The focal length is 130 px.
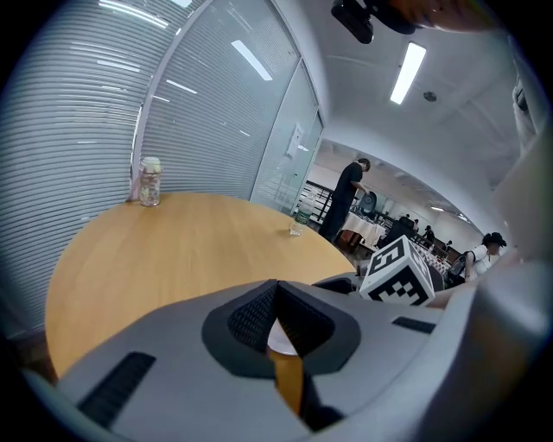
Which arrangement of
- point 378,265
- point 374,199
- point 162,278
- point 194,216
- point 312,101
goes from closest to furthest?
point 378,265 → point 162,278 → point 194,216 → point 312,101 → point 374,199

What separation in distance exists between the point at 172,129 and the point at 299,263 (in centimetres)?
86.0

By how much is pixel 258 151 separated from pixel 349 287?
4.240 feet

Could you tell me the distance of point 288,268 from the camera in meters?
0.377

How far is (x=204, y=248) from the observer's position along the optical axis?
0.336 metres

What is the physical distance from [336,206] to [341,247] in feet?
3.047

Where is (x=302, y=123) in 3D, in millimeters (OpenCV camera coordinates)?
(387, -1432, 1668)

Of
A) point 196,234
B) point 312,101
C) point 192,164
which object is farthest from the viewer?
point 312,101

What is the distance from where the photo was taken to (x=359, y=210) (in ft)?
7.369

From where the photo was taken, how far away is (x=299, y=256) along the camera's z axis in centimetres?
45.1

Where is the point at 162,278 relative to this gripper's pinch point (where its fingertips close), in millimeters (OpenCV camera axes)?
(-246, 70, 97)

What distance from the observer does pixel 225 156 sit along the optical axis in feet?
2.887

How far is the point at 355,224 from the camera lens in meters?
2.019

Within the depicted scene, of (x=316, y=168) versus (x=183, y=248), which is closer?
(x=183, y=248)

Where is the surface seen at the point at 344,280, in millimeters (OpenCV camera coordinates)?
(118, 106, 201)

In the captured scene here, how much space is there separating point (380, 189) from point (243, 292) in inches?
180.84

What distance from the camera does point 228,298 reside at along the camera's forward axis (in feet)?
0.223

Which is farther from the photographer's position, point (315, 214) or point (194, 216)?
point (315, 214)

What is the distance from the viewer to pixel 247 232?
0.485 m

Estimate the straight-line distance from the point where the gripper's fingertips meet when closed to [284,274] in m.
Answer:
0.262

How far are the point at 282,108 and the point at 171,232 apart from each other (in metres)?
1.480

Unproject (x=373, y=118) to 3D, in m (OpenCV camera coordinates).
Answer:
(2.269, -2.374, 2.167)

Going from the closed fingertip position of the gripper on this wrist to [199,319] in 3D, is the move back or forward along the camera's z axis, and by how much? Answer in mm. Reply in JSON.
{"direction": "back", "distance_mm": 63}

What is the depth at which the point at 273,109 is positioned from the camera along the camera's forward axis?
40.22 inches

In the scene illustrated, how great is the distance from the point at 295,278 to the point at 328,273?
0.463 feet

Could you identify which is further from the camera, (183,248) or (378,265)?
(183,248)

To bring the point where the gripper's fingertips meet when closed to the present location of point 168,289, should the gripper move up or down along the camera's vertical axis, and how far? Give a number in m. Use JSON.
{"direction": "down", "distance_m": 0.085}
